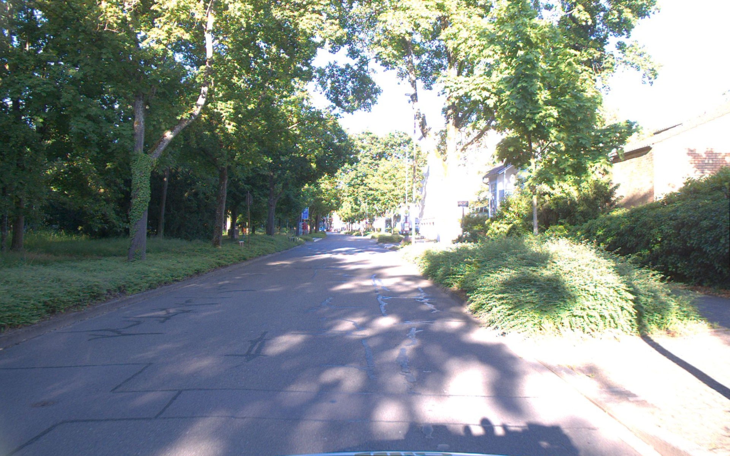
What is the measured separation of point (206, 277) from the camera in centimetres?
1950

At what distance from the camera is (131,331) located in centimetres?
944

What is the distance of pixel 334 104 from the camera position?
30.5 m

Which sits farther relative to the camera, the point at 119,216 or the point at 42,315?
the point at 119,216

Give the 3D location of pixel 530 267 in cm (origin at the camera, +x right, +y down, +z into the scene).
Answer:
(261, 68, 1003)

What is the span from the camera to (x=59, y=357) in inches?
297

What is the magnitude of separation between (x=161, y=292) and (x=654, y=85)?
17280 mm

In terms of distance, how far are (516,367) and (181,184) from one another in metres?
37.2

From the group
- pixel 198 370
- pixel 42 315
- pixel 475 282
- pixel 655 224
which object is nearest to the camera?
pixel 198 370

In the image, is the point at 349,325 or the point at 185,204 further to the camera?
the point at 185,204

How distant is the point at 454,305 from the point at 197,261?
10.7m

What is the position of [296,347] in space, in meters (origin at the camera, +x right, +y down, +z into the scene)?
(-0.96, 1.51, 7.89)

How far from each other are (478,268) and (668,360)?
20.9 feet

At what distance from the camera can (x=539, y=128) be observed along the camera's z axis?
1271cm

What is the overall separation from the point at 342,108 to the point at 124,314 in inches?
813

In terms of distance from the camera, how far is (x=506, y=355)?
7682mm

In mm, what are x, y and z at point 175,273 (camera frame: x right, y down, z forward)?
(-5372, 1299, 16868)

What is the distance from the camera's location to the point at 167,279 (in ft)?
52.7

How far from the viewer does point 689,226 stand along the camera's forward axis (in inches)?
527

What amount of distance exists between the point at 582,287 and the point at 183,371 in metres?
5.55

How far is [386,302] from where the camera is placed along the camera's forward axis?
12.9 metres

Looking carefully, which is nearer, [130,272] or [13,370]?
[13,370]

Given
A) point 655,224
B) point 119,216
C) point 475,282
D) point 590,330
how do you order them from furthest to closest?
point 119,216, point 655,224, point 475,282, point 590,330
